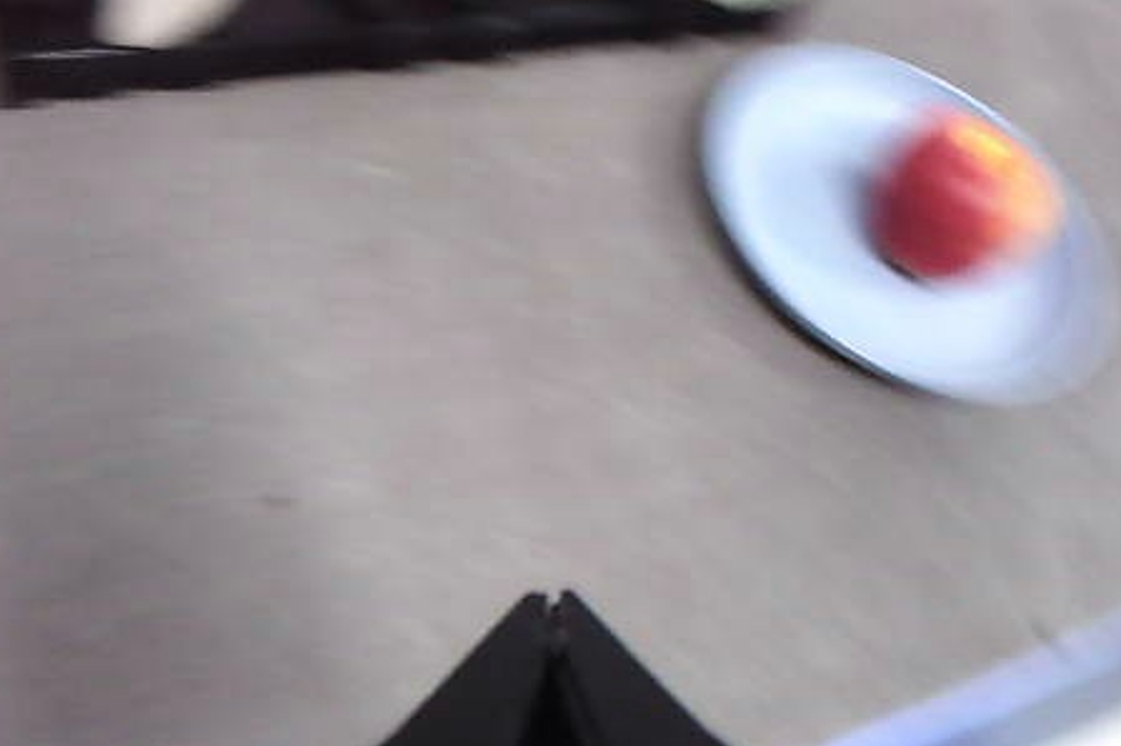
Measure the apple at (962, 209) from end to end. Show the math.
Real size ≈ 7.5 cm
Endpoints: (899, 146), (1014, 261)
Size in pixels = sqrt((1014 - 899)^2 + (261 - 146)^2) = 163 px
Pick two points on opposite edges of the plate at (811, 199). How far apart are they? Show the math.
Real size ≈ 23.2 cm
Endpoints: (706, 111), (1110, 342)
Size in pixels = sqrt((1110 - 706)^2 + (342 - 111)^2) = 465 px
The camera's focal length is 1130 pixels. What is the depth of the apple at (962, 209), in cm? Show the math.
Depth = focal length * real size / size in pixels = 1130 * 7.5 / 163 = 52.0 cm
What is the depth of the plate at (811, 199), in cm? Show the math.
Depth = focal length * real size / size in pixels = 1130 * 23.2 / 465 = 56.4 cm
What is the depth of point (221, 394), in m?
0.431
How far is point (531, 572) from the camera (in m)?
0.430
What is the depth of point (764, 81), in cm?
57.2
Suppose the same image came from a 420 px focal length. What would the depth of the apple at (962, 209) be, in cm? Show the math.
Depth = focal length * real size / size in pixels = 420 * 7.5 / 163 = 19.3 cm
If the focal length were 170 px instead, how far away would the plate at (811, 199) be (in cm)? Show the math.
Depth = focal length * real size / size in pixels = 170 * 23.2 / 465 = 8.5 cm
